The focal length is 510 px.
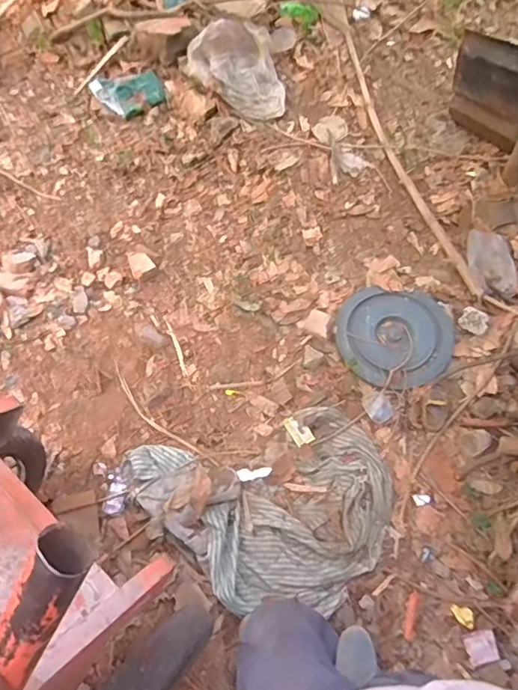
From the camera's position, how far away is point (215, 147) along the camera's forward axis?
196.4 cm

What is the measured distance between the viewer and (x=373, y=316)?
1676 mm

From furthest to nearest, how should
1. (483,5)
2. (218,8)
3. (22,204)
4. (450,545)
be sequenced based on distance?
(483,5) → (218,8) → (22,204) → (450,545)

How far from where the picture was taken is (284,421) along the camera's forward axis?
1.54 meters

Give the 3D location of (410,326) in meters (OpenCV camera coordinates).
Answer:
(0.490, -0.059, 1.658)

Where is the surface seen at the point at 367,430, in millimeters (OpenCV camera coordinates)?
(327, 257, 1538)

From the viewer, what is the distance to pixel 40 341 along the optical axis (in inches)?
64.50

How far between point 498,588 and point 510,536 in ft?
0.44

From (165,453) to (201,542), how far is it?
274 millimetres

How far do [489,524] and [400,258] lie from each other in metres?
0.89

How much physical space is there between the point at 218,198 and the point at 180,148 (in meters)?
0.27

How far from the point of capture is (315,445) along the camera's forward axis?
150.3 centimetres

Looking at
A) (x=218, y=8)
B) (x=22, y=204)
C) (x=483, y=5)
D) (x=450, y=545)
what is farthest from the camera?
(x=483, y=5)

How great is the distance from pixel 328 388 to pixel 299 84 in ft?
4.32

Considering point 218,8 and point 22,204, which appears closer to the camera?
point 22,204

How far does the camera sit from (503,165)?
72.82 inches

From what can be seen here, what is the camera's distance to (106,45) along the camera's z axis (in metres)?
2.08

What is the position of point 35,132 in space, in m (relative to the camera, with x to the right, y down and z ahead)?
(-0.864, -0.823, 1.982)

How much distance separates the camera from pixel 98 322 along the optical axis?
66.28 inches

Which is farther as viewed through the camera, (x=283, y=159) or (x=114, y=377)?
(x=283, y=159)

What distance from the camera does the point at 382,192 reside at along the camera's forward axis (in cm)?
189.0

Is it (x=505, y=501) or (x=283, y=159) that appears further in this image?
(x=283, y=159)

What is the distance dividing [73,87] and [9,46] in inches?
13.58
